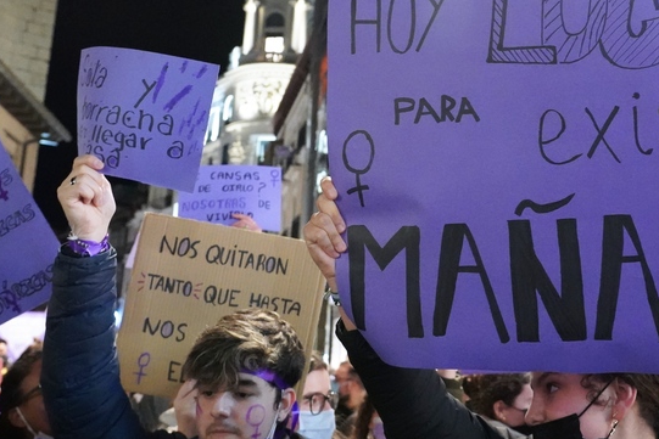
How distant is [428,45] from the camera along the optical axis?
210cm

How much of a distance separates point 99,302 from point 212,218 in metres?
2.95

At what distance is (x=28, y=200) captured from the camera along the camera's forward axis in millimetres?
3621

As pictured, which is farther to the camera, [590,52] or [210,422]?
[210,422]

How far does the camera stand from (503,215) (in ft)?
6.53

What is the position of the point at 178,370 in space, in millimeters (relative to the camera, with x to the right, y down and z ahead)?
(-587, 590, 3741)

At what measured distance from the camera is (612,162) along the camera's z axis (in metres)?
1.93

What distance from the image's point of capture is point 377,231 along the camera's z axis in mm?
2077

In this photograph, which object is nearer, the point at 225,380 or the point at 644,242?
the point at 644,242

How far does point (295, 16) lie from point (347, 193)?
238ft

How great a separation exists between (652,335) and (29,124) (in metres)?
26.4

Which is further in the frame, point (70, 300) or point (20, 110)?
point (20, 110)

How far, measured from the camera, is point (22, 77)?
87.4 ft

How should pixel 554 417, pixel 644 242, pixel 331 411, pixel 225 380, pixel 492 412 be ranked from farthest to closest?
pixel 331 411 > pixel 492 412 > pixel 225 380 > pixel 554 417 > pixel 644 242

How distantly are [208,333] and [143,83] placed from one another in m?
0.94

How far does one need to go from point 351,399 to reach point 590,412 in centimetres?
379

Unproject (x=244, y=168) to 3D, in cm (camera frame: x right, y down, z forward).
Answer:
(-49, -30, 544)

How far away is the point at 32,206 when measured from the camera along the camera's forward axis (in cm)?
362

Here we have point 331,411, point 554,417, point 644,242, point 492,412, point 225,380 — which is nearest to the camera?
point 644,242

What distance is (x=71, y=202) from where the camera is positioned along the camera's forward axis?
2.55 m

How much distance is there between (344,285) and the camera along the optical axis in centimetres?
208

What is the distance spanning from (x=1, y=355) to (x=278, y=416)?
4.28 meters

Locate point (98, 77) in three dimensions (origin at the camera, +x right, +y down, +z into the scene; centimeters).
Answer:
(-78, -48, 318)
